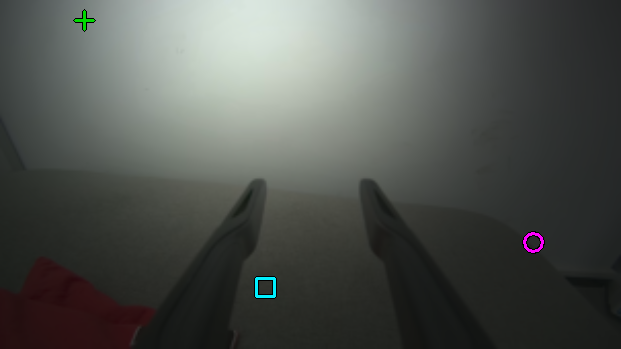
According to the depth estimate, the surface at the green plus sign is 54.6 cm from the camera.
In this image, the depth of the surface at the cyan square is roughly 25.6 cm.
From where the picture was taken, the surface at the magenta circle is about 65.2 cm away.
